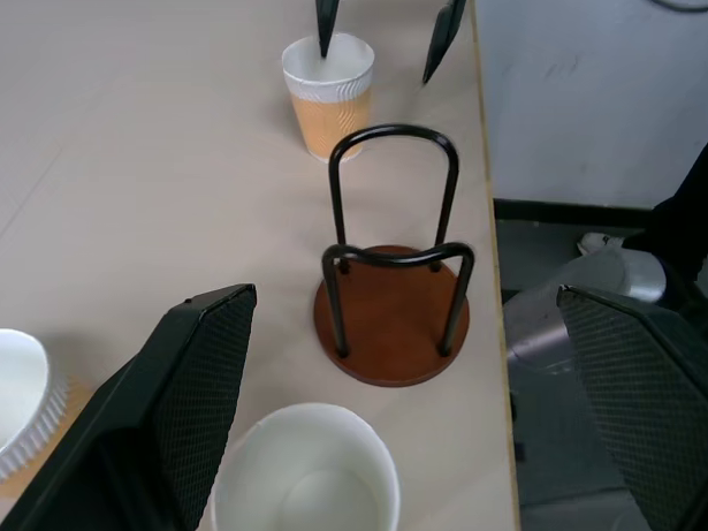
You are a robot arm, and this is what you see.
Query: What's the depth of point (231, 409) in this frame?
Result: 9 cm
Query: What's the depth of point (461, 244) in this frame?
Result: 20 cm
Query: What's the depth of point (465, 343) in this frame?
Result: 30 cm
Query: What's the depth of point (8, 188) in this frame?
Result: 41 cm
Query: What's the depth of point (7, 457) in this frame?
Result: 20 cm
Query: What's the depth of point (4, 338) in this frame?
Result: 23 cm
